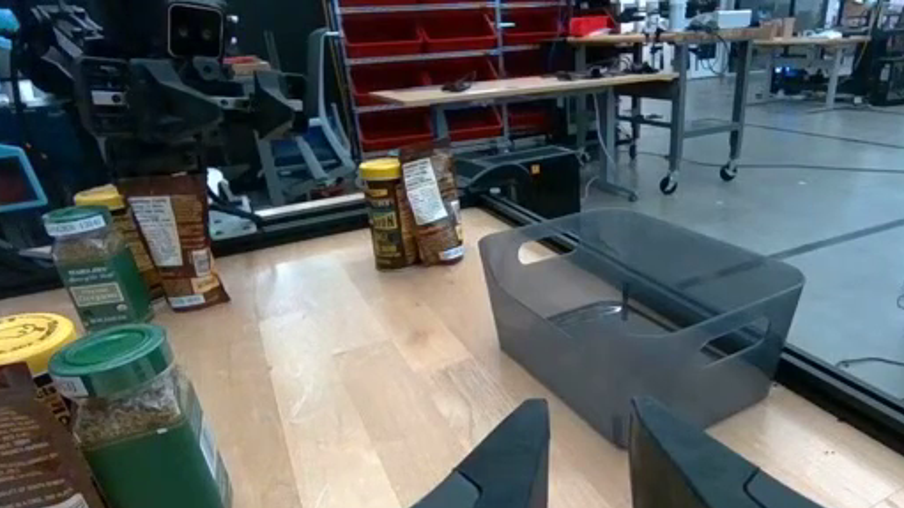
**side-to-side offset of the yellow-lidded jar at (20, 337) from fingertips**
left: 9.7 in

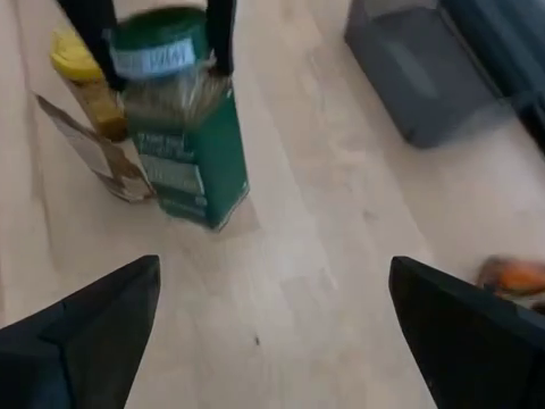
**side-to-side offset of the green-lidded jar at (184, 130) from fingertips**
left: 1.4 in

